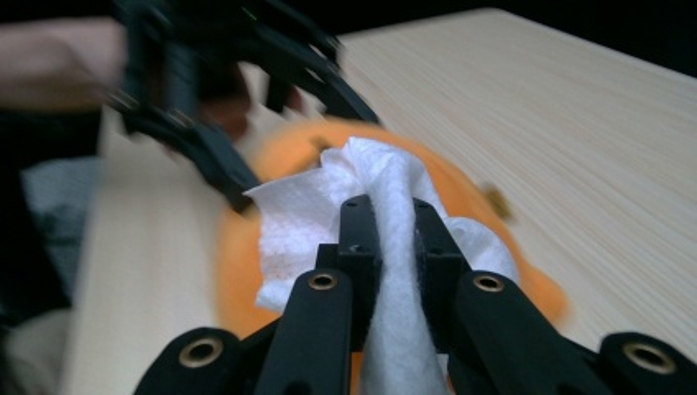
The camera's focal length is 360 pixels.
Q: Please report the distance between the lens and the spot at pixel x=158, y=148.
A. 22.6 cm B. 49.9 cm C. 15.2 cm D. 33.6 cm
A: D
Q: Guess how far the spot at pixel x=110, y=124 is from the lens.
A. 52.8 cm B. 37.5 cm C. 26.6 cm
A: B
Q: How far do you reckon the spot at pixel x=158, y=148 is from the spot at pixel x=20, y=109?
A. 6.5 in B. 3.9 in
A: B
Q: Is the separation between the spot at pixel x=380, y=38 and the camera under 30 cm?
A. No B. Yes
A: A
